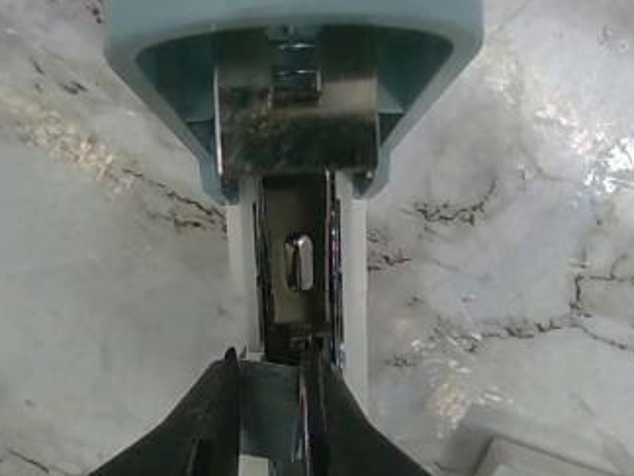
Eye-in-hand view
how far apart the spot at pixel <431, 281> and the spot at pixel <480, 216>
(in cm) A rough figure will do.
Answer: about 2 centimeters
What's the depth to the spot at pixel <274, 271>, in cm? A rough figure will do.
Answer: about 13 centimeters
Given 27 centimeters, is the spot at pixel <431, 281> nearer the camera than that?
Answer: yep
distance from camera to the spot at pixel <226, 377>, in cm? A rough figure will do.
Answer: about 13 centimeters
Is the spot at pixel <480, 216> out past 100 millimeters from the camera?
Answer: yep
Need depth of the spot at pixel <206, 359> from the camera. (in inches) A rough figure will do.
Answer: about 7 inches
